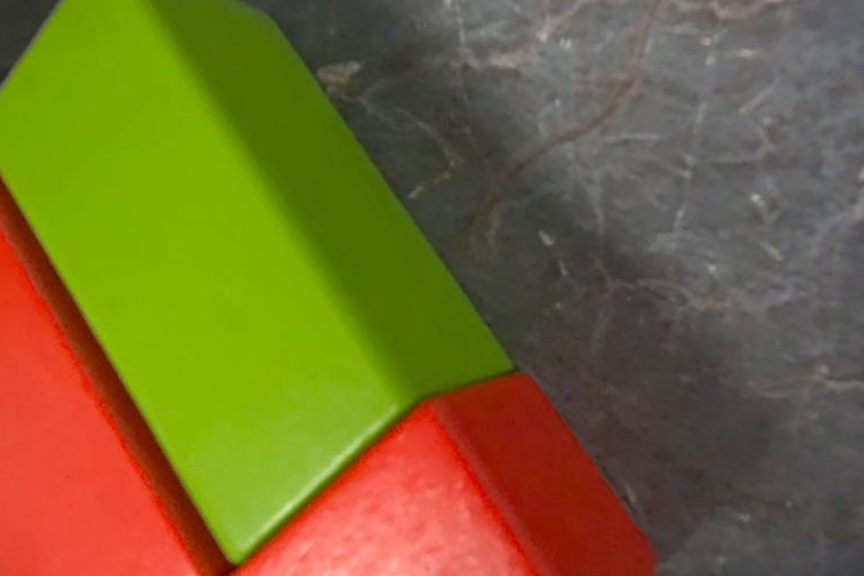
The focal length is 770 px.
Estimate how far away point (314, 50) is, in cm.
11.2
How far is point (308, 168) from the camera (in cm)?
8.9
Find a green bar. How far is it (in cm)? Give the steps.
Location: (281, 314)
Opposite edges: (57, 8), (363, 449)
Size in the image = sqrt((363 - 57)^2 + (449 - 8)^2) = 537 px
True size: about 6.0 cm
Depth = focal length * true size / size in the image = 770 * 6.0 / 537 = 8.6 cm
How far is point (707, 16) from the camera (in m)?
0.09
